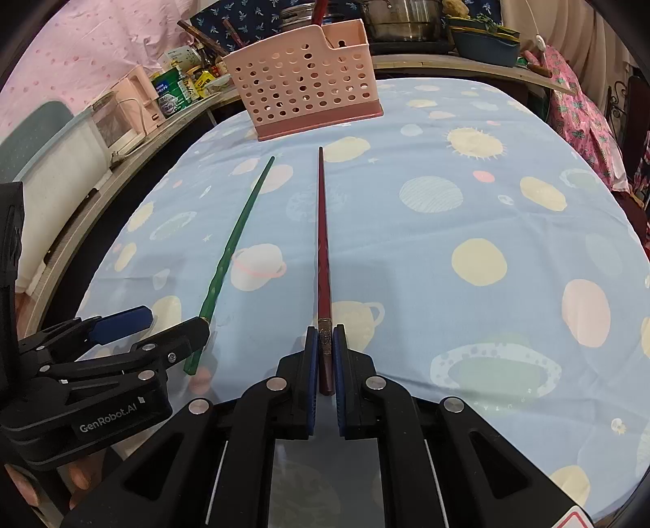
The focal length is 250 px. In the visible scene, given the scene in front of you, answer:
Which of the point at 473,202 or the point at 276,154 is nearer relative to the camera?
the point at 473,202

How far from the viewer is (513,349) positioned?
96 mm

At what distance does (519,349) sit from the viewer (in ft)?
0.311

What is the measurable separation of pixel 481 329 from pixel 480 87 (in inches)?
19.96

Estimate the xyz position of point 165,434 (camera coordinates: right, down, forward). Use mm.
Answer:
(-43, 44, 47)

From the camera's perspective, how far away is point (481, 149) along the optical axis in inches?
7.58

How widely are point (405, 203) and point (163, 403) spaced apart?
0.189 m

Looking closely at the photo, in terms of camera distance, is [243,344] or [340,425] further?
[243,344]

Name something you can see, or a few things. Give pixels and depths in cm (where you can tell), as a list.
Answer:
- basket [304,80]: 24.7 cm
- blue tray [484,47]
- green chopstick [231,243]: 19.2 cm
- red chopstick [322,243]: 16.5 cm
- metal pot [402,21]

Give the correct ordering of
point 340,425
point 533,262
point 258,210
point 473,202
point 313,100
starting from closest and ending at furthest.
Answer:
point 340,425
point 533,262
point 473,202
point 258,210
point 313,100

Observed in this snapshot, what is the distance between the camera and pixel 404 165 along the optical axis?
0.201m

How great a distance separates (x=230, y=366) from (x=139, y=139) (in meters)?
0.688

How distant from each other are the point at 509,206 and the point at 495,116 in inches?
8.25

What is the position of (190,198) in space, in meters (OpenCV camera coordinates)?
(-0.174, -0.095, 0.277)

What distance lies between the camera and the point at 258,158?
0.283 m

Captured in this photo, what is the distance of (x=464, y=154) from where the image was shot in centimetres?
19.3

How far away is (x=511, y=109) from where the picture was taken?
248 millimetres

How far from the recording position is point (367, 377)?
8.0 centimetres
